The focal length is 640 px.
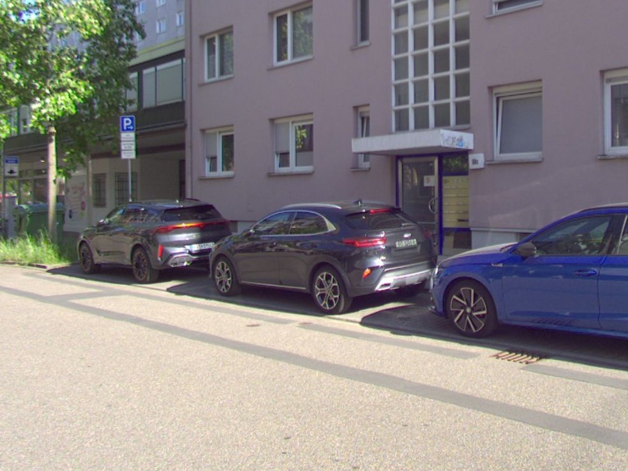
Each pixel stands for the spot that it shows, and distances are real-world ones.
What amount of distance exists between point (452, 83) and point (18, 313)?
8494 millimetres

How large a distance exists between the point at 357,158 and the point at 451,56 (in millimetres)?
3335

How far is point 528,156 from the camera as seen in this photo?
1139cm

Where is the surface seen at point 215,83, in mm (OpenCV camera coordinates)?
(-2823, -4293, 18729)

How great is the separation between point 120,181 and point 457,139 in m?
20.5

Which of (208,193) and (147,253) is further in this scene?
(208,193)

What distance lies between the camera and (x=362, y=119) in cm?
1493

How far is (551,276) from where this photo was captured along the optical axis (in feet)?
20.6

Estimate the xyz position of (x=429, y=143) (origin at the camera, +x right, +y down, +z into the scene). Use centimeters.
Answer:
(214, -165, 1151)

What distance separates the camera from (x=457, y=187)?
41.6ft

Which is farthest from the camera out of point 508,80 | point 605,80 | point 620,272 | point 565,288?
point 508,80

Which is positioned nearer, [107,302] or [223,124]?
[107,302]

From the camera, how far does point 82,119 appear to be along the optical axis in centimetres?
1964

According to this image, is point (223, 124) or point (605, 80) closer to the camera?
point (605, 80)

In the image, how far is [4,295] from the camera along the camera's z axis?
12.1 m

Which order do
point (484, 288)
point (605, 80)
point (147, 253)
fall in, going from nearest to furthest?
point (484, 288)
point (605, 80)
point (147, 253)

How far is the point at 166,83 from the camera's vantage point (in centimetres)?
2510

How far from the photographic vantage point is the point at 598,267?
591cm

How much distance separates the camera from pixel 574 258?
610 cm

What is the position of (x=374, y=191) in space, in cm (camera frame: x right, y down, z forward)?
(137, -96, 1406)

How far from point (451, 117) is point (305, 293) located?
766 cm

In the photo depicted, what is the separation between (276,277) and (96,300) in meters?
3.37

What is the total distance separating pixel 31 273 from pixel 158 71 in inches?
448
